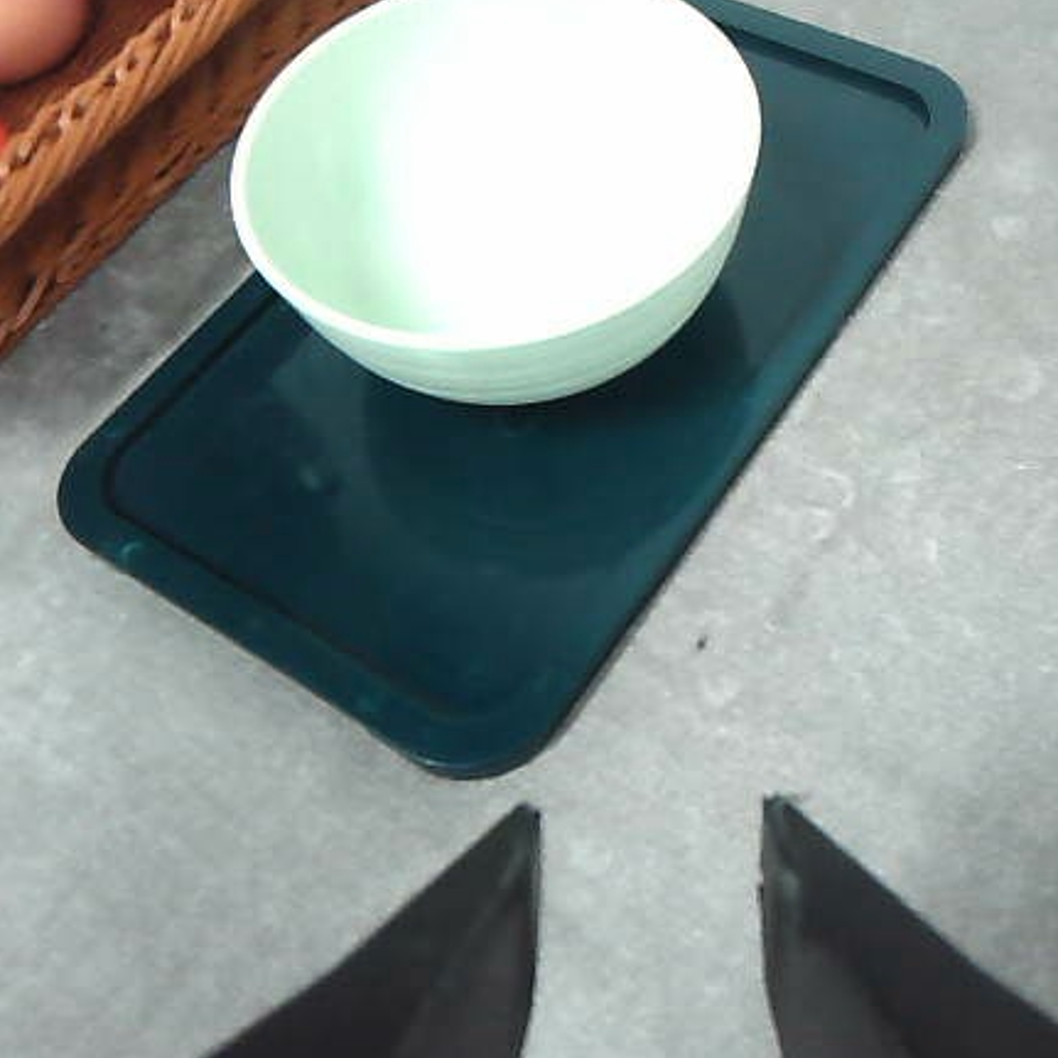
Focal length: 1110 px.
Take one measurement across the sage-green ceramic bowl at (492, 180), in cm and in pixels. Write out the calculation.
Physical span ≈ 12.7 cm
Edges: (231, 193), (747, 193)
Span in the image = 747 − 231 = 516 px
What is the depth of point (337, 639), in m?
0.283
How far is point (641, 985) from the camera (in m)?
0.244
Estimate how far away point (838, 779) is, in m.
0.261
